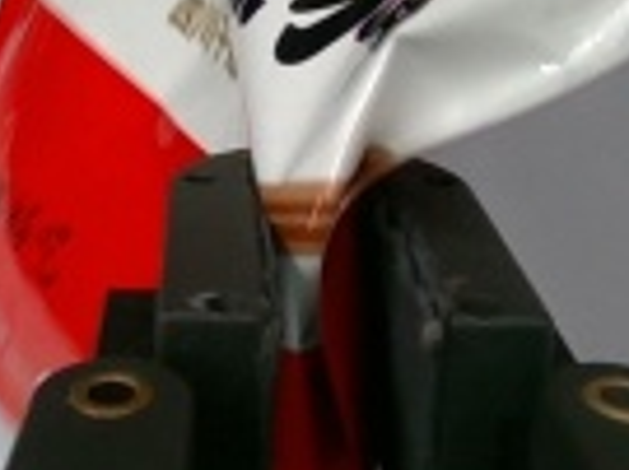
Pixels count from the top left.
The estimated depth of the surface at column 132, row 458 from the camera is 62 millimeters.
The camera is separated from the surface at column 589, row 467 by 64 millimeters.
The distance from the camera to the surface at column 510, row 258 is 81 millimeters.
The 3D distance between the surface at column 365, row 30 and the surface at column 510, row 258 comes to 25 millimeters.
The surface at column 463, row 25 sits 83 millimeters from the camera.
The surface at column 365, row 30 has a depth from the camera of 91 millimeters.
